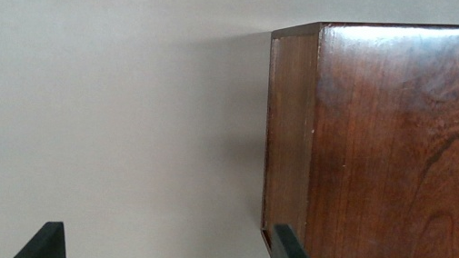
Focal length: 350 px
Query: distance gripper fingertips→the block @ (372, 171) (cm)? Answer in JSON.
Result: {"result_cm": 30.2}
